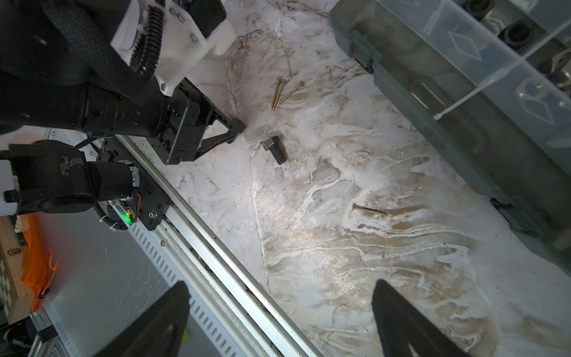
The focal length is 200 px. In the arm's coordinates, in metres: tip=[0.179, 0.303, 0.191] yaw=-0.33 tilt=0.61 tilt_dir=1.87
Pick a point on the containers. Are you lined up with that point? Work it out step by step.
Containers: at (433, 92)
Spot straight below the gripper: (332, 221)
Offset right in the image ≈ 0.109 m
Offset up in the image ≈ 0.137 m
Image right, in the arm's axes = (cos(yaw), sin(yaw)) = (cos(-0.33), sin(-0.33)) = (0.946, -0.324)
Image up, in the arm's axes = (-sin(yaw), cos(yaw)) = (0.324, 0.946)
Move = offset right × image right + offset up × image up = 0.109 × (0.946, -0.324) + 0.137 × (0.324, 0.946) = (0.148, 0.094) m
Goal = tip + move = (0.179, 0.303) + (0.148, 0.094) = (0.327, 0.397) m
Distance to move = √(0.148² + 0.094²) = 0.175 m
Lined up (within 0.02 m)? 0.175 ≥ 0.02, so no
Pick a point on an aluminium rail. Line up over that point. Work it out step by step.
Aluminium rail: at (216, 247)
Spot straight below the gripper: (332, 221)
Offset right in the image ≈ -0.181 m
Offset up in the image ≈ -0.049 m
Image right, in the arm's axes = (cos(yaw), sin(yaw)) = (cos(-0.33), sin(-0.33)) = (0.946, -0.324)
Image up, in the arm's axes = (-sin(yaw), cos(yaw)) = (0.324, 0.946)
Move = offset right × image right + offset up × image up = -0.181 × (0.946, -0.324) + (-0.049) × (0.324, 0.946) = (-0.187, 0.012) m
Goal = tip + move = (0.179, 0.303) + (-0.187, 0.012) = (-0.008, 0.315) m
Distance to move = √((-0.187)² + 0.012²) = 0.187 m
Lined up already (within 0.02 m)? 0.187 ≥ 0.02, so no
